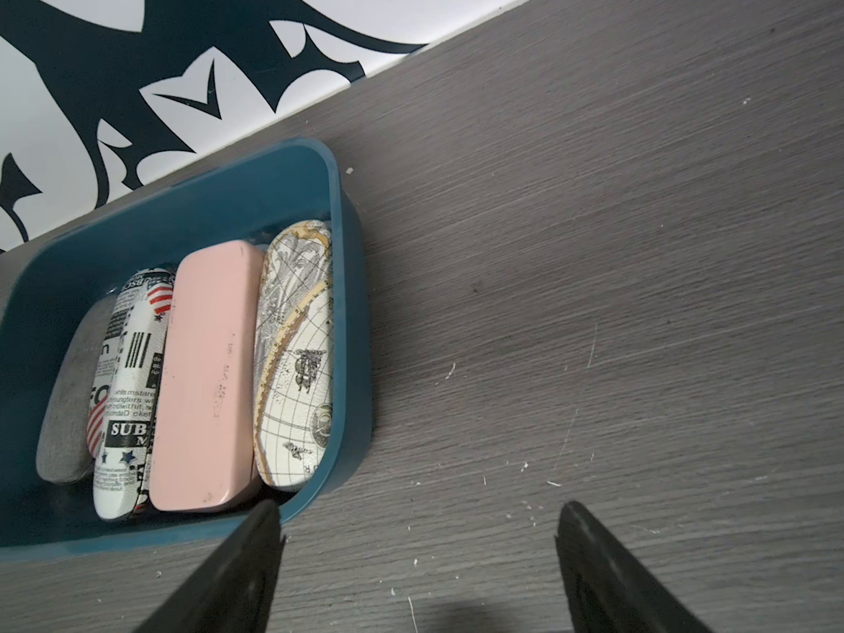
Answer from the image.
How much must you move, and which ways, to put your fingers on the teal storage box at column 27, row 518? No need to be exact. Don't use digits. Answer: Thirteen inches to the left, seven inches down, five inches forward
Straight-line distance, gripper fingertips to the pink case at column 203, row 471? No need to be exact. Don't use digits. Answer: Seven inches
